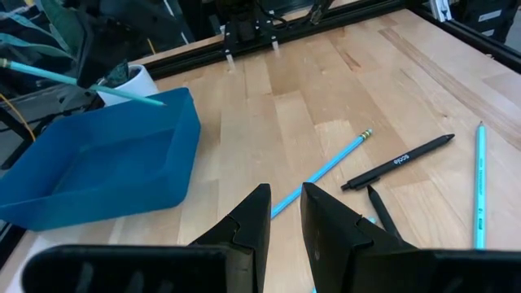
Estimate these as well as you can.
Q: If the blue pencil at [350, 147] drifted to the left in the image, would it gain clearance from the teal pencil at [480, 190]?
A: yes
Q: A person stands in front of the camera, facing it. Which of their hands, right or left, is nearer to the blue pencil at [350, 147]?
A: left
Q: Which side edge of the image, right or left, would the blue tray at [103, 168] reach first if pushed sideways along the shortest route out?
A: left
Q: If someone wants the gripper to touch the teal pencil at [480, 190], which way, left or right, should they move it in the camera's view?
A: right
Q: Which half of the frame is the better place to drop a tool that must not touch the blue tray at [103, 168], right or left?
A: right
